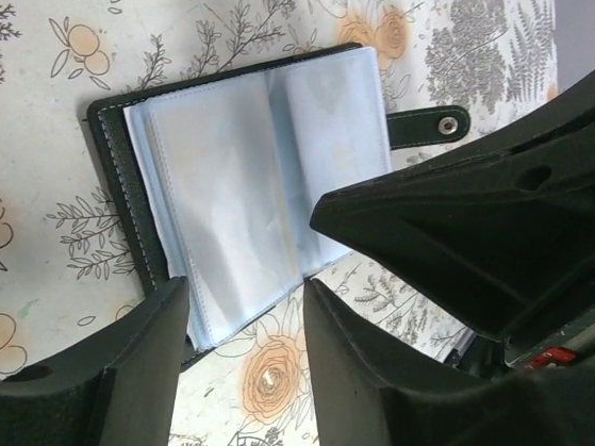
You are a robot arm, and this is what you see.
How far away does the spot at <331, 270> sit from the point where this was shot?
About 24.7cm.
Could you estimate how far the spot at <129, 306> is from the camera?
Its depth is about 15.8cm.
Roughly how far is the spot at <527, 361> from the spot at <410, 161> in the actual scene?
I'd say 16.8cm.
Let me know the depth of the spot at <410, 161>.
It's about 30.1cm away.
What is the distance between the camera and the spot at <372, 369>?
Depth: 7.7cm.
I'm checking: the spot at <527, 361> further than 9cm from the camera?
Yes.
